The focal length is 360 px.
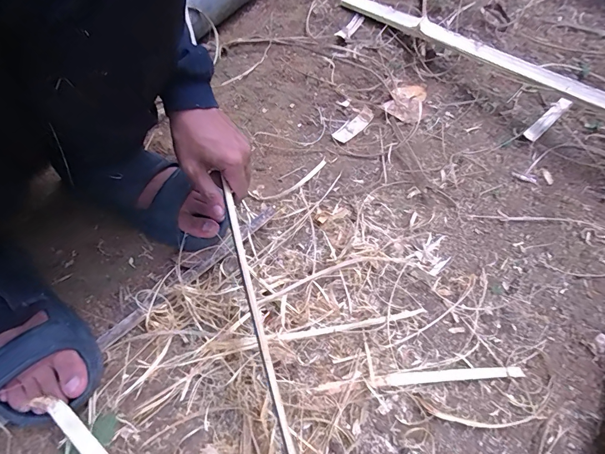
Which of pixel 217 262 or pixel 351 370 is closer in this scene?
pixel 351 370

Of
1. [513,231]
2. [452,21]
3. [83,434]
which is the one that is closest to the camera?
[83,434]

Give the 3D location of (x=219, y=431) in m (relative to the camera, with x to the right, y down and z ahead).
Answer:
(-0.098, 0.243, 0.425)

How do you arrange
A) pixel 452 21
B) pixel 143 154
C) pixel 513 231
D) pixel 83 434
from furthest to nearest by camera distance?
pixel 452 21, pixel 513 231, pixel 143 154, pixel 83 434

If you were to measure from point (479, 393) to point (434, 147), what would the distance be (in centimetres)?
40.6

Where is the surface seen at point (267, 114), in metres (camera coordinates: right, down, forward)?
(-0.065, -0.207, 0.656)

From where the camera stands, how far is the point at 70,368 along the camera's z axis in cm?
41.3

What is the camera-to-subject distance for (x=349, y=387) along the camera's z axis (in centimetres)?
44.4

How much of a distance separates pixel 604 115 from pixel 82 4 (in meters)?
0.846

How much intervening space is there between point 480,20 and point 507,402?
784 mm

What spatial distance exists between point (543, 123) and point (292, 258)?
0.538 metres

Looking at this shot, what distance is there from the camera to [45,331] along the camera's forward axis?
1.320ft

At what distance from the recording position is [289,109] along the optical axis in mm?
671

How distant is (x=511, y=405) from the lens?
44.6 cm

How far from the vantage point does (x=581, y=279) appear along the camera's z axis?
522 mm

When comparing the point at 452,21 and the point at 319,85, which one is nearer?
the point at 319,85

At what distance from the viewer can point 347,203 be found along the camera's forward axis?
0.578 metres

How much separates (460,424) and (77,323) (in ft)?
1.596

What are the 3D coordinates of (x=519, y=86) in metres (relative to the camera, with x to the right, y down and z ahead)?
(0.428, -0.277, 0.705)

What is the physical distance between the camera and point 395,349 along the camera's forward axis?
0.464 meters

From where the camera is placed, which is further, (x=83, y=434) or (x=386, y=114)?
(x=386, y=114)

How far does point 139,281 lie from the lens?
0.494 m

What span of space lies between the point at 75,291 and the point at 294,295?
0.977 feet
